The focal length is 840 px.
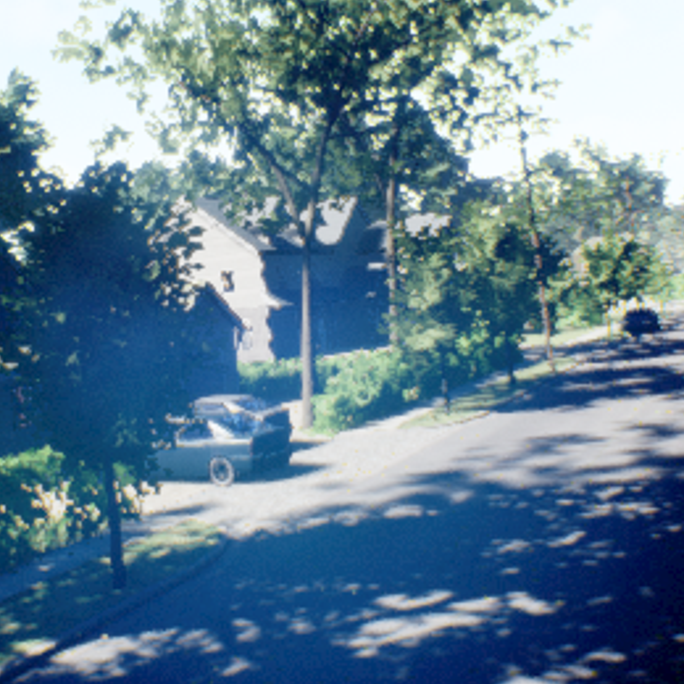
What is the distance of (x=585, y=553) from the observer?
43.2 feet

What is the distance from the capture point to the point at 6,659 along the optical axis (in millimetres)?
10210

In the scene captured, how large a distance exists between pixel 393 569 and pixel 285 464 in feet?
31.2

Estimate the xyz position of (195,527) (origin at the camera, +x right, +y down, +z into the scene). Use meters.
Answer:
(-2.85, 3.44, 16.01)

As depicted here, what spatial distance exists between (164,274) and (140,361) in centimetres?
139

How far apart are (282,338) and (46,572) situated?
40927 mm

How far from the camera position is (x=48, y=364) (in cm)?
1172

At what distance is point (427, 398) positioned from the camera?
33033 millimetres

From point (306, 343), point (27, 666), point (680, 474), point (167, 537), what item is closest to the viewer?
point (27, 666)

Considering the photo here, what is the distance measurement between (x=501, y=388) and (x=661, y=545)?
69.6 ft

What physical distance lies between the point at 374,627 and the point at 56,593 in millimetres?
5024

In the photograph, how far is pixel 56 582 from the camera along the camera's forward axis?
13.2 m

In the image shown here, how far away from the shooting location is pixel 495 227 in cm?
3487

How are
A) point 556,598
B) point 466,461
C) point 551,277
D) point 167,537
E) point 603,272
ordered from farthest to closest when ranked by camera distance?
point 603,272
point 551,277
point 466,461
point 167,537
point 556,598

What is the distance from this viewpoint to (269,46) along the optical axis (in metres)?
24.4

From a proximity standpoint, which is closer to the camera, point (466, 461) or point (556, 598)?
point (556, 598)

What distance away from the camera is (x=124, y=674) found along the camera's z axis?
9.85 m

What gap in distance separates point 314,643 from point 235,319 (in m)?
29.5

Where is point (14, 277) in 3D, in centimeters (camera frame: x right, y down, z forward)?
(-1132, -222, 2750)

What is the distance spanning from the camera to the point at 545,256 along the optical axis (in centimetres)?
4155

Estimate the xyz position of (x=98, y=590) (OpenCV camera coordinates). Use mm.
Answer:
(-3716, 3687, 12622)

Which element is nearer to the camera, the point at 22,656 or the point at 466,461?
the point at 22,656

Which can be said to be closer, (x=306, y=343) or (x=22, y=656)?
(x=22, y=656)
